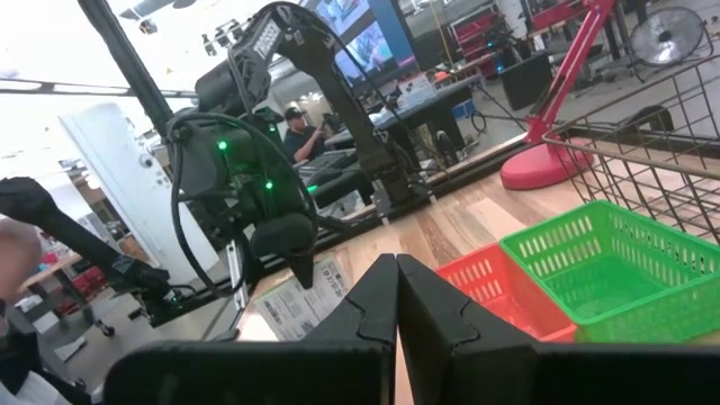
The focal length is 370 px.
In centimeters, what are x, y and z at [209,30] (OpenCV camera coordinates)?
(-161.7, -186.5, 388.4)

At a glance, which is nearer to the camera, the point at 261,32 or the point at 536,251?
the point at 536,251

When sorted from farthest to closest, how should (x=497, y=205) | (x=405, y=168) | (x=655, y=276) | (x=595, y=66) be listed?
(x=595, y=66) > (x=405, y=168) > (x=497, y=205) > (x=655, y=276)

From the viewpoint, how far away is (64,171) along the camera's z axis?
12.112 feet

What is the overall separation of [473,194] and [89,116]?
4.043 meters

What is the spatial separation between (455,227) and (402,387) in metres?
0.310

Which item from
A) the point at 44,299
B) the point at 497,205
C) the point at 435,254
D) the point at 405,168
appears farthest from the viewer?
the point at 44,299

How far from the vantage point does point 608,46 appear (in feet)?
13.238

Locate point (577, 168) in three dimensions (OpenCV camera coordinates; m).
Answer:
(0.307, -0.053, 0.516)

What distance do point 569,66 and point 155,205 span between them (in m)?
4.087

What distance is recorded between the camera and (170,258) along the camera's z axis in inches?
148.43

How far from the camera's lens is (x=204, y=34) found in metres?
3.876

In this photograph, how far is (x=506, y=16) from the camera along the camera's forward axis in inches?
160.37

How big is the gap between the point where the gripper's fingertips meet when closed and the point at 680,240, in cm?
29.1

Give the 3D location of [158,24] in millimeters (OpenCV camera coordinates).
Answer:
(-2041, -1822, 3644)

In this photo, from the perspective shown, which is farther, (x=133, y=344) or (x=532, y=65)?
(x=532, y=65)

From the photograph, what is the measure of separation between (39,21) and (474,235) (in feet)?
11.994

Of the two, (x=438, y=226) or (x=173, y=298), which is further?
(x=173, y=298)

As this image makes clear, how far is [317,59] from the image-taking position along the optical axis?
2.034 feet

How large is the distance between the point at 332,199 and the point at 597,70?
4.177m

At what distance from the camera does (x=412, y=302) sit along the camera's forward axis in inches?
3.22

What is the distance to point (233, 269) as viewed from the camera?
0.739 meters

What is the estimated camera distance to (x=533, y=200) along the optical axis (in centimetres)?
55.3

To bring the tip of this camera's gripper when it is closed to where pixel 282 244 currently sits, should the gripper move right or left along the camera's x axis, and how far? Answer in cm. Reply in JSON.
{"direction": "left", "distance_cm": 9.6}

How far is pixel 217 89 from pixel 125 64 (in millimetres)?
449

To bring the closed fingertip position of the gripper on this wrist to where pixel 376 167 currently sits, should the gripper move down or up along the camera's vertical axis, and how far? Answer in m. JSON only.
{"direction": "up", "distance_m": 0.094}

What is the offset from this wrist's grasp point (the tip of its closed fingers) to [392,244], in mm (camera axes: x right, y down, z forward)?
(44, 50, 534)
